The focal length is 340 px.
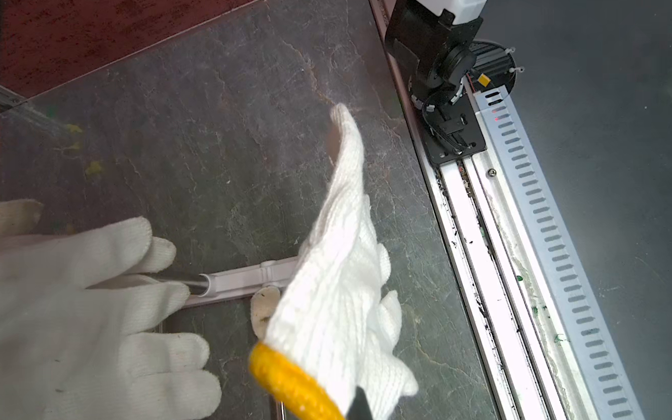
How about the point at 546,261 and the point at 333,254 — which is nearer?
the point at 333,254

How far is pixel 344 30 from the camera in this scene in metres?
0.528

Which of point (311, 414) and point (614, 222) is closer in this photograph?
point (311, 414)

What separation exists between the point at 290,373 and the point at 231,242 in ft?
1.439

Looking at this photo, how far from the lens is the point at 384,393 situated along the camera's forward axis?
0.358ft

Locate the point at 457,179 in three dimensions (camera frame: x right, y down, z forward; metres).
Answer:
(0.155, -0.036, 0.436)

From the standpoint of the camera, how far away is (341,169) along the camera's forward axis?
120 mm

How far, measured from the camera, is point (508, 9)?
0.472 metres

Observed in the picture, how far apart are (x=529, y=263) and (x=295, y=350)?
39.6 cm

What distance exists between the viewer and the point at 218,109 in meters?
0.546

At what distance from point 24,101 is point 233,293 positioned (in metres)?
0.615

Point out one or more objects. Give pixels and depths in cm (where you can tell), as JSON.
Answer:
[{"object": "white glove", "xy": [330, 279]}, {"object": "worktop", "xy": [225, 95], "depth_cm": 55.0}]

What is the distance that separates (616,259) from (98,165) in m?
0.744

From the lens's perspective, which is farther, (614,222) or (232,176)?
(232,176)

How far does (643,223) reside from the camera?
1.238 feet

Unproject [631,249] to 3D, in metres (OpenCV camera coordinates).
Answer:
(0.327, 0.041, 0.374)

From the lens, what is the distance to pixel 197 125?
0.547 metres

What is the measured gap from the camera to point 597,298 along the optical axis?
371 mm
